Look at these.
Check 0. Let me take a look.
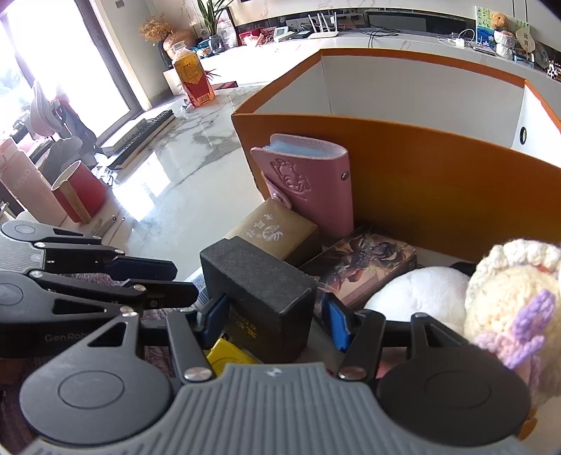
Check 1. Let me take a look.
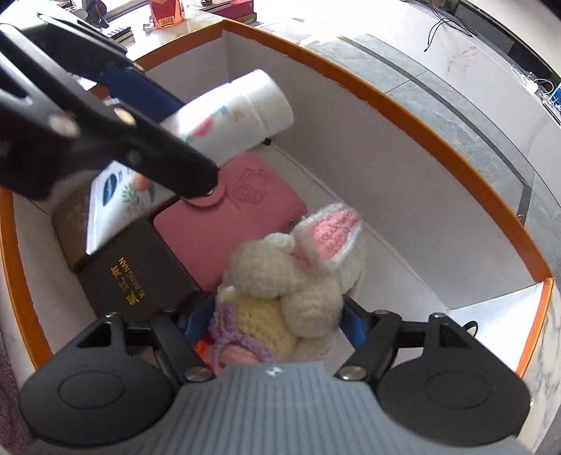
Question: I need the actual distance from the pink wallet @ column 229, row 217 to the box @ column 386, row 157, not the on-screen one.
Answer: 0.121m

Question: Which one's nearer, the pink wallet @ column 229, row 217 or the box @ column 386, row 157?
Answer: The box

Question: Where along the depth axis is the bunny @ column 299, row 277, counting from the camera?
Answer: 0.104m

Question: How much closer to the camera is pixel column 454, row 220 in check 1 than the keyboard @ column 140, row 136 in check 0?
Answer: 0.372m

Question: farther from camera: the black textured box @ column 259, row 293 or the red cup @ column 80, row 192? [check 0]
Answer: The red cup

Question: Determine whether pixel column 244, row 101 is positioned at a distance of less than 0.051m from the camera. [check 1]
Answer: No

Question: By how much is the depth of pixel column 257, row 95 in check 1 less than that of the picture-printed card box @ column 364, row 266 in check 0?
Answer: 0.074m

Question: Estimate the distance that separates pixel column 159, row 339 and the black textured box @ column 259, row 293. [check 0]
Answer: 0.053m

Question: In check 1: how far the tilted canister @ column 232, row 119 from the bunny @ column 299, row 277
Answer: 0.072m

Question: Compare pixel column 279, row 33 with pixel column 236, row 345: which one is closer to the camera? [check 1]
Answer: Pixel column 236, row 345

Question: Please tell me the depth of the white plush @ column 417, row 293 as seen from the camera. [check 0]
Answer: 0.127m

